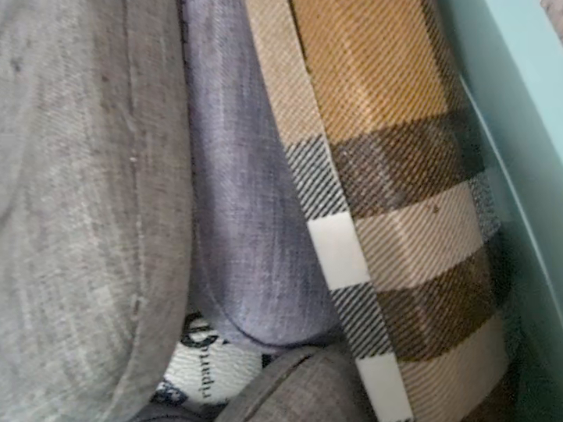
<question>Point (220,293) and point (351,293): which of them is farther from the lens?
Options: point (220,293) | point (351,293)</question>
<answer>point (220,293)</answer>
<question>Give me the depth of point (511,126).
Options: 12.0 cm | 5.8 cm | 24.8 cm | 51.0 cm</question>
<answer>12.0 cm</answer>
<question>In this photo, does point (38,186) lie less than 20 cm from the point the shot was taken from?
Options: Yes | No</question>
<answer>Yes</answer>
